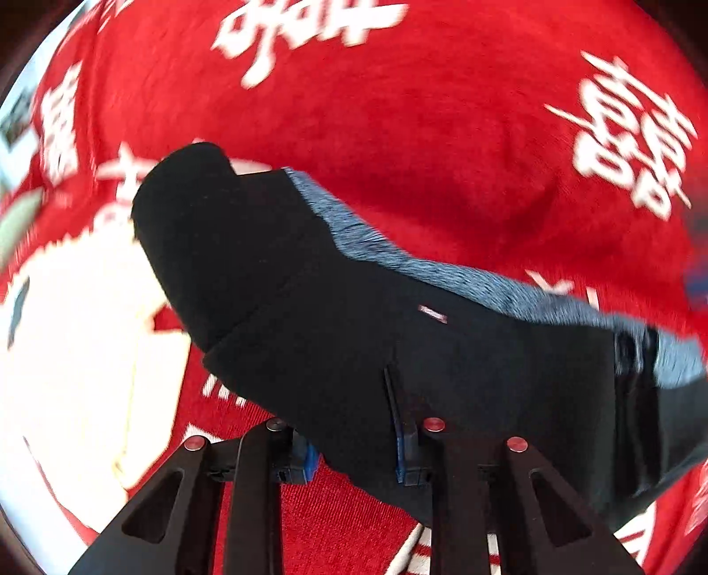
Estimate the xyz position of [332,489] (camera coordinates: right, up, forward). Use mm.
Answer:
(-13, -109, 128)

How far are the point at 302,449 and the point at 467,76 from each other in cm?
25.2

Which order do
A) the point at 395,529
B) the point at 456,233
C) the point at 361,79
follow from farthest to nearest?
the point at 456,233 > the point at 361,79 > the point at 395,529

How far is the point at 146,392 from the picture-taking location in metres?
0.14

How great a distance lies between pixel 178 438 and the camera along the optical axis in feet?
0.42

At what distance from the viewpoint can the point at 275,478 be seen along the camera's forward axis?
6.0cm

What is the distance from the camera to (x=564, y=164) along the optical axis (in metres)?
0.16

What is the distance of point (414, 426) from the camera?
0.08 m

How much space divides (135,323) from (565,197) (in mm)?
381

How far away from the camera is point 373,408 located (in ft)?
0.32

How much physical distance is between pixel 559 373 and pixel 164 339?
0.990 ft

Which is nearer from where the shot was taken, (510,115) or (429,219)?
(510,115)

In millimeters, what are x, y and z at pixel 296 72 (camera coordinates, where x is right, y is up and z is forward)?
(-53, 205, 180)

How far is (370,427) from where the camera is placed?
0.09 meters

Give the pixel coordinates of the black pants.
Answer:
(336, 319)

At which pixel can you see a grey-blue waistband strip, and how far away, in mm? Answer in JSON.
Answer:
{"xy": [442, 270], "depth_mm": 204}

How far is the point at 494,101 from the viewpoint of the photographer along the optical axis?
152 millimetres

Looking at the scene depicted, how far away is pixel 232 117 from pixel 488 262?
1.020 ft

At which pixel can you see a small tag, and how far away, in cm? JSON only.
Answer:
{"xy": [432, 313], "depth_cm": 18.5}

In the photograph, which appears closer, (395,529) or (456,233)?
(395,529)
